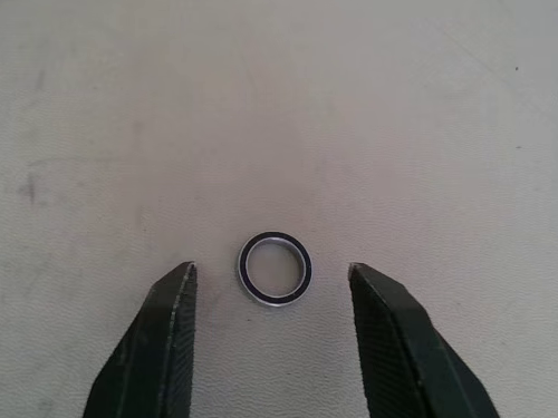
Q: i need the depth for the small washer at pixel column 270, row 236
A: 11.3 centimetres
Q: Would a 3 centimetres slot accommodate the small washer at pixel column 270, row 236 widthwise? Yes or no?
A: yes
